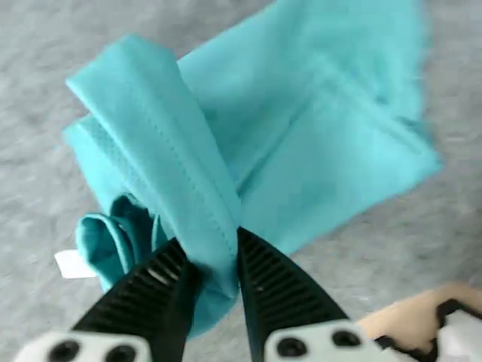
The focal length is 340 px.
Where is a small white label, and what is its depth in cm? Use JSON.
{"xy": [71, 262], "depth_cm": 23.4}
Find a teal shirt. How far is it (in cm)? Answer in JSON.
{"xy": [316, 151], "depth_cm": 21.2}
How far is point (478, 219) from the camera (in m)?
0.23
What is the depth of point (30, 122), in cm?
21.5
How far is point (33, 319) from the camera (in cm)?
24.5
